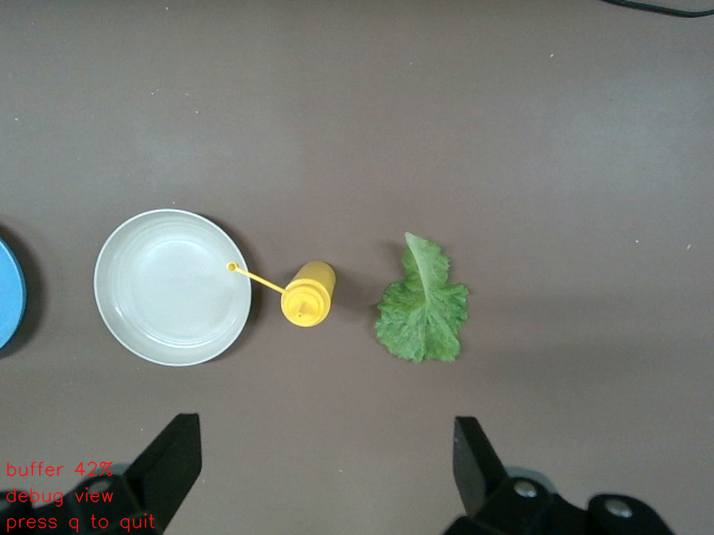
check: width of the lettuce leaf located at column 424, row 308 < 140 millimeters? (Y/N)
Y.
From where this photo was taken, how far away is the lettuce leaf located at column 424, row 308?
529 millimeters from the camera.
